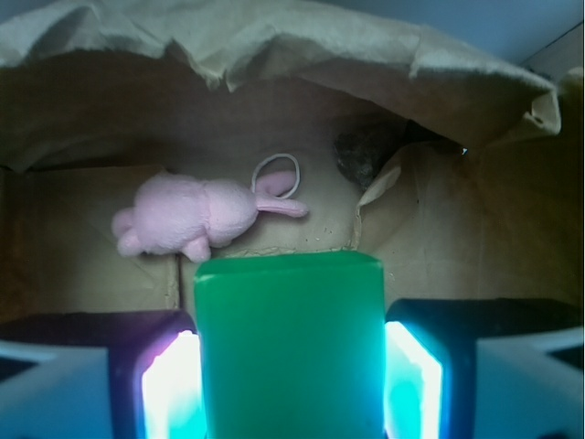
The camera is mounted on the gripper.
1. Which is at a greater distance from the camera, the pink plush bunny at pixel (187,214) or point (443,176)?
point (443,176)
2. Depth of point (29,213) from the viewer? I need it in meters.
~0.189 meters
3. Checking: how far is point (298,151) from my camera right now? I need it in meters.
~0.214 meters
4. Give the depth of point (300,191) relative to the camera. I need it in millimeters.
~211 millimeters
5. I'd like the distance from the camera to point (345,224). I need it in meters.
~0.211 meters
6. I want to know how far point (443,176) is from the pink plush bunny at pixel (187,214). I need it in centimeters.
~16.6 centimeters
